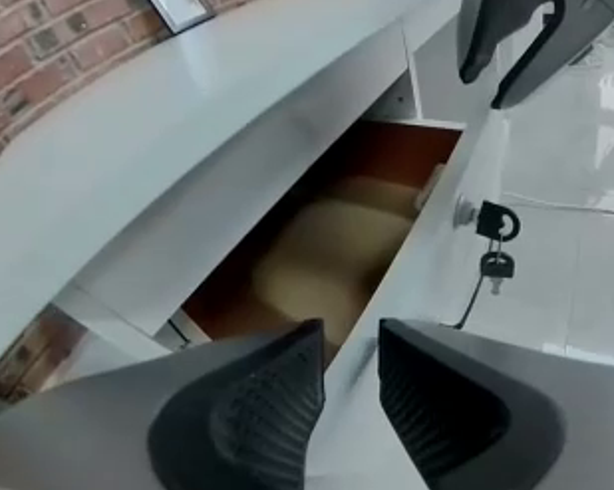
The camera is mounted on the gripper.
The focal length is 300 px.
Q: How much distance separates the camera from the point at [569, 16]? Round it.
A: 10 cm
Q: Which object lies further away from the lens, the point at [229, 237] or the point at [152, 12]?
A: The point at [152, 12]
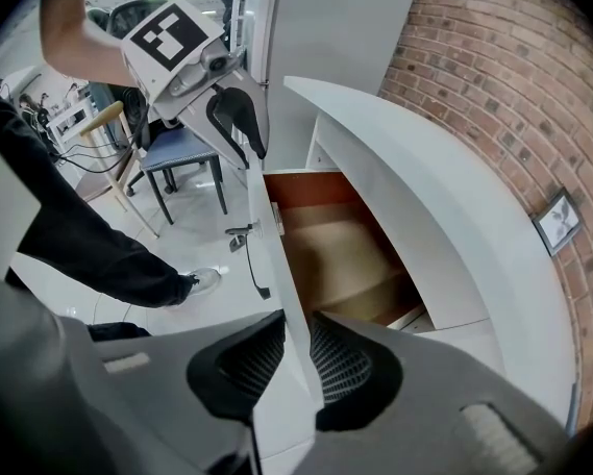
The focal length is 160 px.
Q: How much distance separates the camera from the point at [172, 188]? Round it.
A: 92 cm
Q: Which object lies further away from the lens, the point at [220, 309] or the point at [429, 220]?
A: The point at [220, 309]
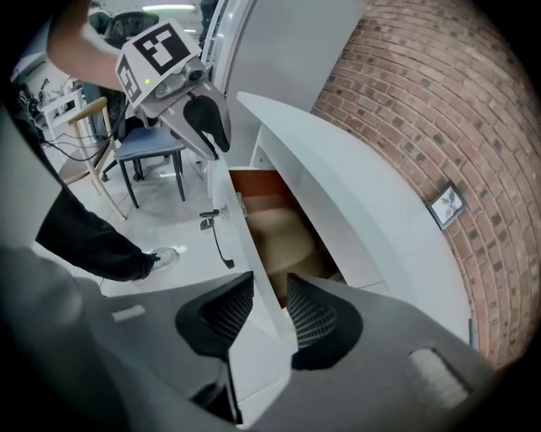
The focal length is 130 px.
Q: How much distance separates the camera from the point at [184, 128]? Round it.
A: 14 cm
Q: Which object lies further away from the lens, the point at [195, 137] or the point at [216, 263]?
A: The point at [216, 263]
